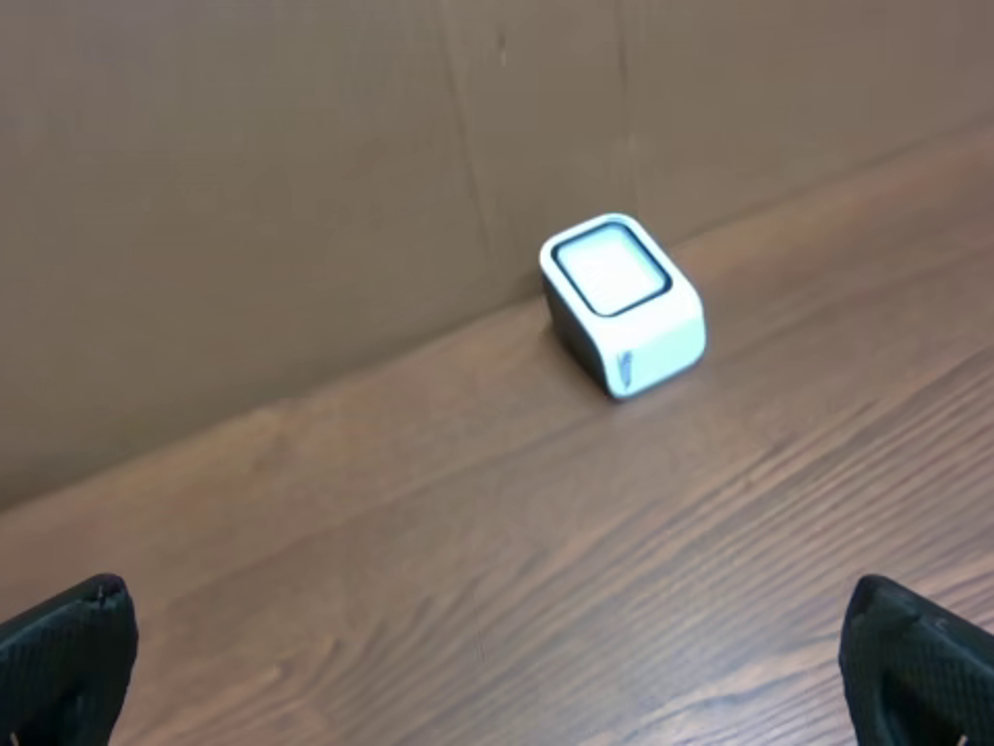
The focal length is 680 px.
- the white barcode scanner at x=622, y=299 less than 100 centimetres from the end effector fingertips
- yes
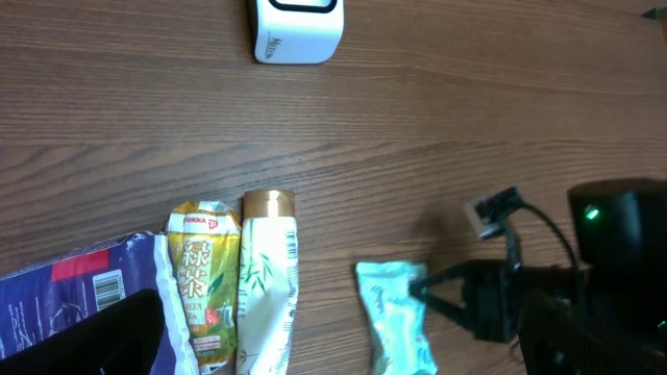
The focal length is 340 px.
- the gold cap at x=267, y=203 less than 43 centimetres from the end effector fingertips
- yes
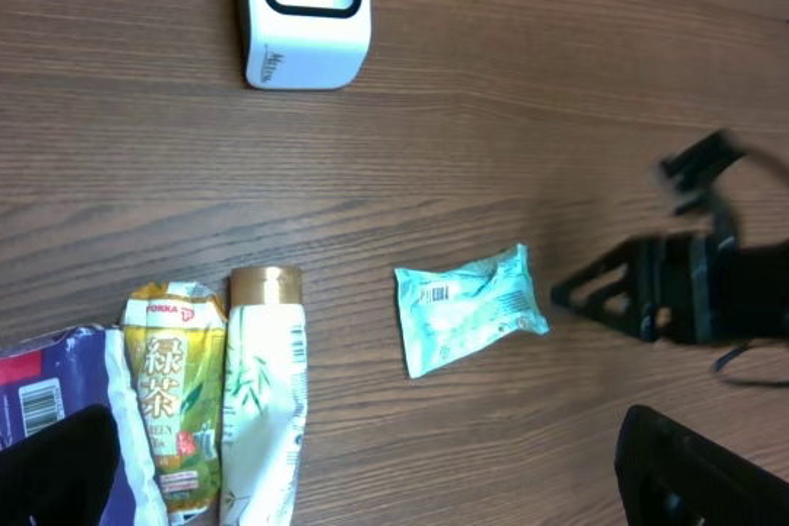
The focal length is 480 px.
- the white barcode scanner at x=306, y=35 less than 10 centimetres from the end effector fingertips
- no
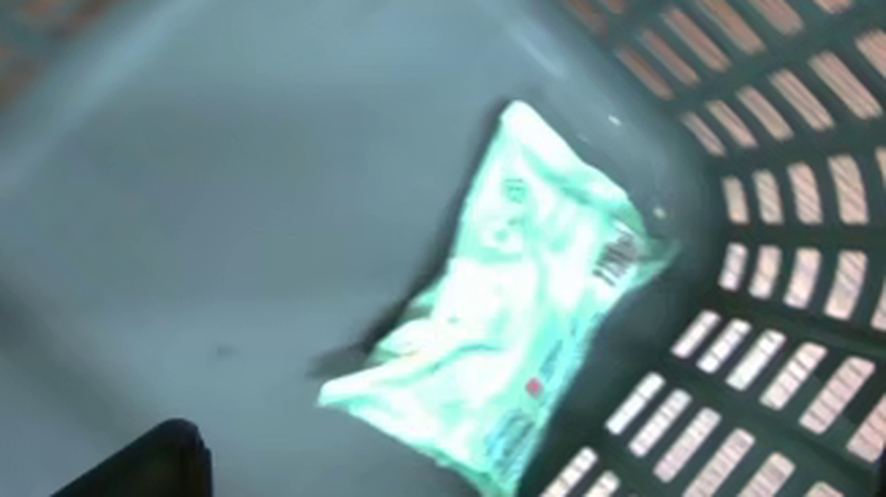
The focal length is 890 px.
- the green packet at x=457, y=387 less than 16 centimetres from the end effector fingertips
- no
